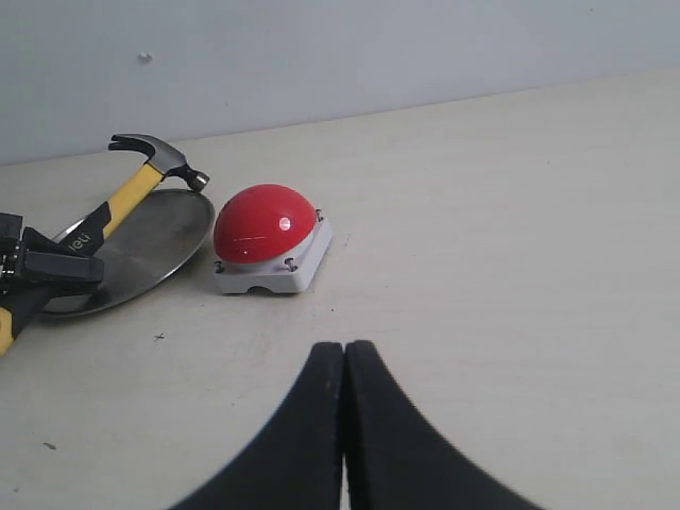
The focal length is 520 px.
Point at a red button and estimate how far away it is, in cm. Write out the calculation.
Location: (266, 220)
Edge pixels: (213, 238), (311, 206)
Apparent size = sqrt((311 - 213)**2 + (238 - 206)**2) = 103 px
Actual size ~ 8.9 cm
Depth = focal length * actual size / apparent size = 520 * 8.9 / 103 = 44.9 cm
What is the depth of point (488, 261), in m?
0.419
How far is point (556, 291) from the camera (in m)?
0.377
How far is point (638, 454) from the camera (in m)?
0.274
